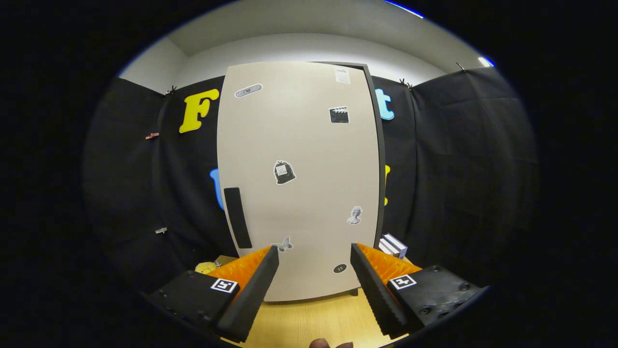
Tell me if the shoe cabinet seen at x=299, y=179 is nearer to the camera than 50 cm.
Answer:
Yep.
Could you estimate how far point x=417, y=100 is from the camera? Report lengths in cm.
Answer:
83 cm.
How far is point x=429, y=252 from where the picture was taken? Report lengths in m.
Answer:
0.78 m.
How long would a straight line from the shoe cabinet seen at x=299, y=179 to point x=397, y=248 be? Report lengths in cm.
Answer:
49 cm.
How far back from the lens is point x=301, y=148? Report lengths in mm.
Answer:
276 mm.
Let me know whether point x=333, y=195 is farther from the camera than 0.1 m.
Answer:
Yep.
